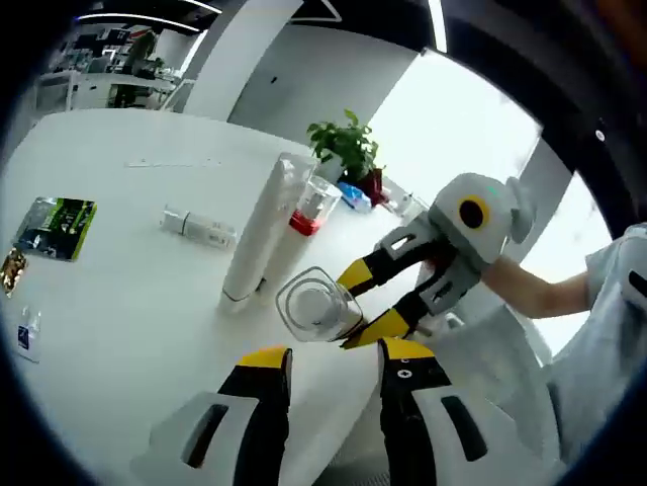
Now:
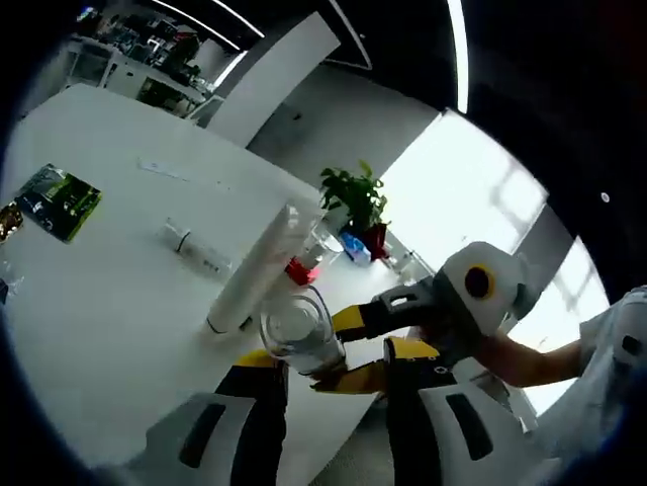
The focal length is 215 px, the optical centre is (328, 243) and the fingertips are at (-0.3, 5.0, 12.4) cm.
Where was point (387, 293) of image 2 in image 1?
[387, 238]
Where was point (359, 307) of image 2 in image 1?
[364, 259]
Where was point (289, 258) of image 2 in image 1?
[291, 212]
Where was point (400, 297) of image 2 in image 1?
[400, 239]
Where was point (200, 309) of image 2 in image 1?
[214, 283]
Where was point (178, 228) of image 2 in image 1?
[177, 212]
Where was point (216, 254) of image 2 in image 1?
[220, 227]
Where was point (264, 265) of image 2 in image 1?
[268, 224]
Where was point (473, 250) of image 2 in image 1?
[462, 182]
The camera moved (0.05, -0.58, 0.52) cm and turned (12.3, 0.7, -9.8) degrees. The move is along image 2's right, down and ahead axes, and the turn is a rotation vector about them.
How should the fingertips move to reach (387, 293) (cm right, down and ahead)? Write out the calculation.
Match in image 1: (387, 238)
Lens distortion: small
Without the rotation = (387, 238) rotated by (-12.3, -0.7, 9.8) degrees = (382, 295)
Parallax in x = 382 - 387 = -5 px, too small to triangulate
Estimated depth ≈ 17.2 cm
Right of the camera ≈ 4.9 cm
Down from the camera ≈ 4.1 cm
From the fingertips = (right, down, depth) - fingertips = (4.9, 4.1, 17.2) - (-0.3, 5.0, 12.4) = (5.2, -0.9, 4.8) cm
Would the fingertips close on that exact spot? no
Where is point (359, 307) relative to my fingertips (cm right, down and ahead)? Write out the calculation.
Match in image 1: (364, 259)
Lens distortion: small
Without the rotation = (364, 259) rotated by (-12.3, -0.7, 9.8) degrees = (355, 313)
Parallax in y = 313 - 307 = 6 px, too small to triangulate
Estimated depth ≈ 16.0 cm
Right of the camera ≈ 2.4 cm
Down from the camera ≈ 4.9 cm
From the fingertips = (right, down, depth) - fingertips = (2.4, 4.9, 16.0) - (-0.3, 5.0, 12.4) = (2.7, -0.1, 3.6) cm
Would the fingertips close on that exact spot? no
